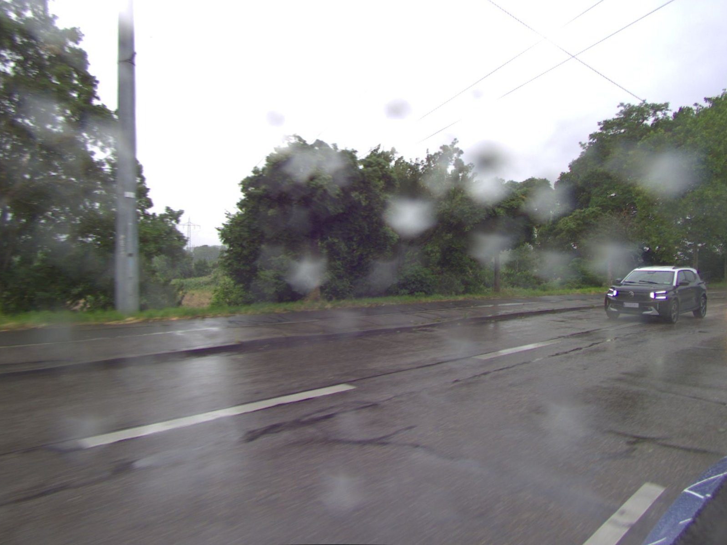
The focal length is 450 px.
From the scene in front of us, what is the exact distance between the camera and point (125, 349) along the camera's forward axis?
286 inches

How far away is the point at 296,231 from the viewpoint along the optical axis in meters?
13.9

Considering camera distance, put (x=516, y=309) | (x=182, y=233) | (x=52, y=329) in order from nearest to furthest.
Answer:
(x=52, y=329), (x=182, y=233), (x=516, y=309)

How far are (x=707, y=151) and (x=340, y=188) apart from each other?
29700 mm

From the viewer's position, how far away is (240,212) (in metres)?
14.4

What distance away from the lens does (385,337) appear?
963 centimetres

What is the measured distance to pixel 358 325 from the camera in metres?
10.7

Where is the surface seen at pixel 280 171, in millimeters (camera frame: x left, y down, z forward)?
(2147, -2486, 11466)

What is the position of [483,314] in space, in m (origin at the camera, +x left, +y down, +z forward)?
(-3.61, 1.21, 13.95)

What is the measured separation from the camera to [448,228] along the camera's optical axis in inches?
788

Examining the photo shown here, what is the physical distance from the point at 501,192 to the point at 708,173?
91.1ft

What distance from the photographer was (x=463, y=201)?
18560 millimetres

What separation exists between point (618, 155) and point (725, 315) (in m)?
34.2

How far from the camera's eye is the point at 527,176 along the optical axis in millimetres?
20028

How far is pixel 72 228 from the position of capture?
533 inches

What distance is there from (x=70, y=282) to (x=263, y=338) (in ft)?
27.2

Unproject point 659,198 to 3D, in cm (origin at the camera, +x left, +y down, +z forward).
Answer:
(-2087, -506, 3324)

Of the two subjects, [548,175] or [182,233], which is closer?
[182,233]

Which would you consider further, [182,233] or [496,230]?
[496,230]

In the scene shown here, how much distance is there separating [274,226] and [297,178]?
2.63 metres

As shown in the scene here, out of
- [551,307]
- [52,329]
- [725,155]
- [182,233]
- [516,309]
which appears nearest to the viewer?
[52,329]

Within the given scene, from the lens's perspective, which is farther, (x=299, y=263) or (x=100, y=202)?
(x=299, y=263)

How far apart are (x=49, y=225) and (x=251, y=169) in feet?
30.5
